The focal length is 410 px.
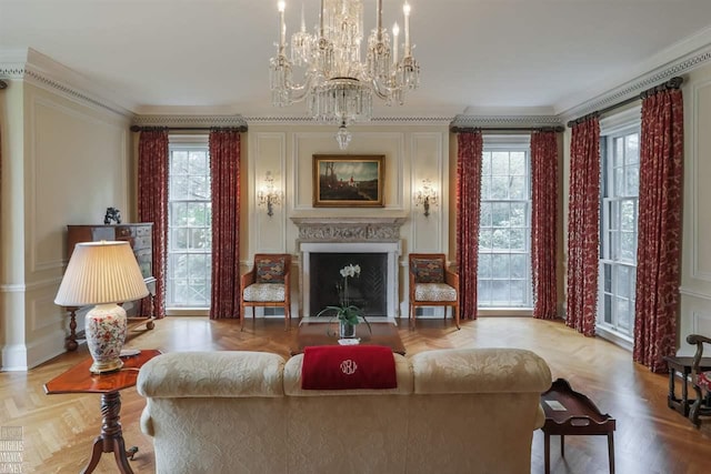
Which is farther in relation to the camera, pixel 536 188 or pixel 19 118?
pixel 536 188

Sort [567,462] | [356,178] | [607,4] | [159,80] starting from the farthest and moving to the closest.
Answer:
1. [356,178]
2. [159,80]
3. [607,4]
4. [567,462]

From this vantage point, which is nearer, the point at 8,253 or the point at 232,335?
the point at 8,253

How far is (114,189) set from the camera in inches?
226

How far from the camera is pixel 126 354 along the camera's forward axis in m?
2.48

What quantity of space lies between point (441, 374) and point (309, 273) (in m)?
4.43

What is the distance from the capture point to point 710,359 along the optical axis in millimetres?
3268

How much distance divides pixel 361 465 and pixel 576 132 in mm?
5361

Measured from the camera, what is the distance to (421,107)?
19.7ft

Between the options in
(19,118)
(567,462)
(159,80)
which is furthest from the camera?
(159,80)

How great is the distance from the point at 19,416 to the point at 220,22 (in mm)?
3536

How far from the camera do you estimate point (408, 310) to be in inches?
243

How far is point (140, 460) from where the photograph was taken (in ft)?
8.38

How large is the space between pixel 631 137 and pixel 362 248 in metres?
3.70

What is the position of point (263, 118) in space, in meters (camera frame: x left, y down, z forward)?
(1.37, -1.78, 6.08)

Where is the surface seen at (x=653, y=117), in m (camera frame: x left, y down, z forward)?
(-3.05, -1.23, 4.16)

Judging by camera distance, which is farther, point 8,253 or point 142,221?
point 142,221

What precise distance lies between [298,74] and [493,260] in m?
4.06

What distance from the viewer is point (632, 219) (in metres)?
4.91

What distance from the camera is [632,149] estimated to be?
491cm

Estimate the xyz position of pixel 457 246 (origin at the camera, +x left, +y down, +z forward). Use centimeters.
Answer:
(-155, 15, 622)

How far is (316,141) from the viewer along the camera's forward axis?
615 centimetres

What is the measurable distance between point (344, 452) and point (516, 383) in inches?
32.6
